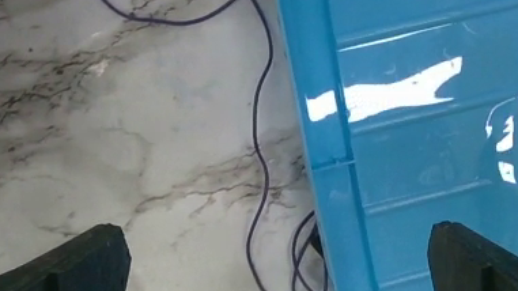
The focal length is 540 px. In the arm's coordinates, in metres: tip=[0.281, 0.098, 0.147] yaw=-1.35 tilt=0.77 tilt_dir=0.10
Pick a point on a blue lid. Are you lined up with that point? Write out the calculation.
Blue lid: at (506, 15)
Going straight down, the gripper lands at: (258, 177)
Error right in the image ≈ 0.110 m
Error up in the image ≈ 0.077 m
Image right, in the arm's axes = (cos(yaw), sin(yaw)) = (cos(-1.35), sin(-1.35)) = (0.219, -0.976)
Image up, in the arm's axes = (-sin(yaw), cos(yaw)) = (0.976, 0.219)
Move = error right × image right + error up × image up = 0.110 × (0.219, -0.976) + 0.077 × (0.976, 0.219) = (0.099, -0.090) m
Goal = tip + move = (0.281, 0.098) + (0.099, -0.090) = (0.380, 0.008) m
Distance to move = √(0.099² + (-0.090)²) = 0.134 m
Lined up (within 0.02 m)? 0.134 ≥ 0.02, so no
